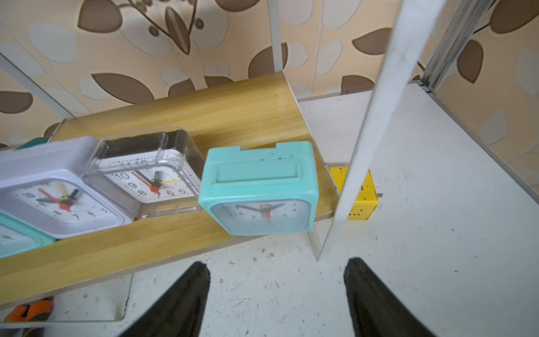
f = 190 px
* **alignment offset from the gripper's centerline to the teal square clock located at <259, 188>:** 1 cm to the left; 3 cm up
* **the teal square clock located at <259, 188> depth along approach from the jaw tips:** 2 cm
